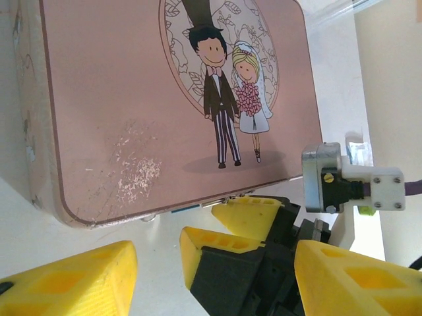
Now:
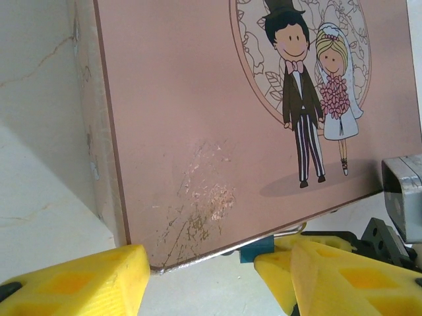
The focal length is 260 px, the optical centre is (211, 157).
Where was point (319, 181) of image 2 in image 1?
[235, 164]
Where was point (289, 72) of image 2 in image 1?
[210, 75]
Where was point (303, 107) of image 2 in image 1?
[221, 104]
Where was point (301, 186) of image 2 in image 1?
[220, 167]
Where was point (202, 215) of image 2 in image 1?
[131, 181]
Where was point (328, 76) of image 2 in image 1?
[242, 81]
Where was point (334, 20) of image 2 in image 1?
[247, 40]
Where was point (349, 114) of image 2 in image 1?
[261, 114]
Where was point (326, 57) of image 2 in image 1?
[240, 67]
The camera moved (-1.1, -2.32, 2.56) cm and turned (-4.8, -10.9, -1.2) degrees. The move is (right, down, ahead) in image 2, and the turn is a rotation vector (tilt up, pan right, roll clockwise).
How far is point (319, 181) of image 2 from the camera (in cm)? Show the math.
In image 1: (235, 164)
Lens distortion: small
Corrected for the turn = (235, 164) rotated by (4.8, 10.9, 1.2) degrees = (287, 143)
Shift in y = 143 - 181 = -38 px
Pixels from centre = 143 - 157 = -14 px
Depth = (focal length · move down - pixels from centre · move ahead) / shift = (260 · (-2.32) - (-14) · 2.56) / (-38) = (-603.2 - (-35.84)) / (-38) = -567.36 / (-38) = 14.9 cm
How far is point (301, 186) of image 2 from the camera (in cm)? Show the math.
In image 1: (220, 167)
Lens distortion: small
Corrected for the turn = (220, 167) rotated by (4.8, 10.9, 1.2) degrees = (271, 146)
Shift in y = 146 - 186 = -40 px
Pixels from centre = 146 - 157 = -11 px
Depth = (focal length · move down - pixels from centre · move ahead) / shift = (260 · (-2.32) - (-11) · 2.56) / (-40) = (-603.2 - (-28.16)) / (-40) = -575.04 / (-40) = 14.4 cm
